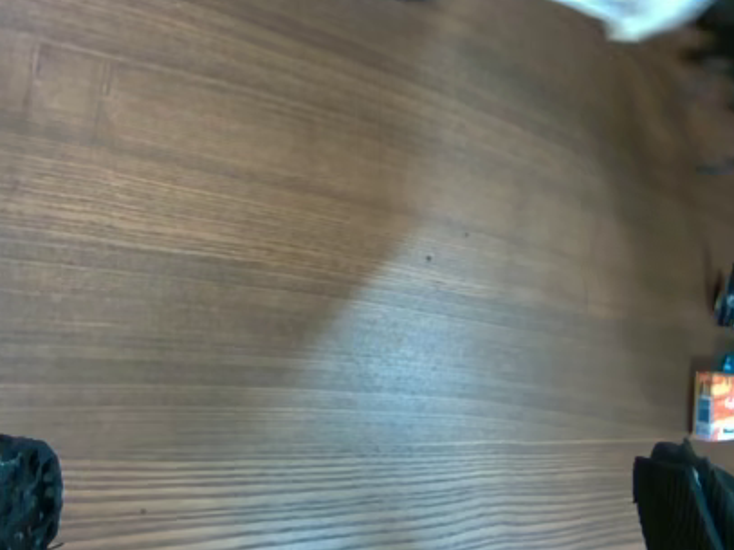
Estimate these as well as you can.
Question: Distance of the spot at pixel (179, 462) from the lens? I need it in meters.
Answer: Approximately 0.350 m.

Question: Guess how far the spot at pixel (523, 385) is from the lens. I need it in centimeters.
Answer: It's roughly 51.4 cm from the lens.

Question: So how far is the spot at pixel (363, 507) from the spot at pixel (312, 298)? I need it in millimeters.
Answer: The distance is about 158 mm.

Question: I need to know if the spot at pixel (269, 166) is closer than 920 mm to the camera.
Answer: Yep.

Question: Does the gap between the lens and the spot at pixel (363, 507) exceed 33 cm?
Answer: Yep.

